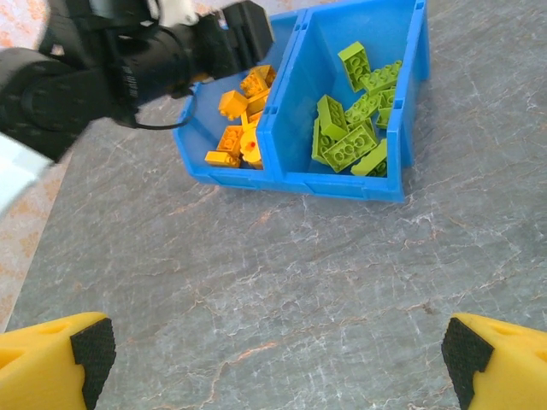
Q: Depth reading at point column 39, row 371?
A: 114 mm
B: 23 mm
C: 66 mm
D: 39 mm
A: C
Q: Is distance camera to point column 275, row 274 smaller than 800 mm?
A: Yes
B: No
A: A
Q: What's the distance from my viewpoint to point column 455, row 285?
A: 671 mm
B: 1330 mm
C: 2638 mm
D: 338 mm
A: D
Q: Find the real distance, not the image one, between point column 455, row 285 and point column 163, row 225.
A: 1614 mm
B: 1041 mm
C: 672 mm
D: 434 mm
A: D
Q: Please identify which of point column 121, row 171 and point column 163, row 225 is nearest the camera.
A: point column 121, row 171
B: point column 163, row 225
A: B
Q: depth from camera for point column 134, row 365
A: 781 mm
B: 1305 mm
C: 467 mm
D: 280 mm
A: C
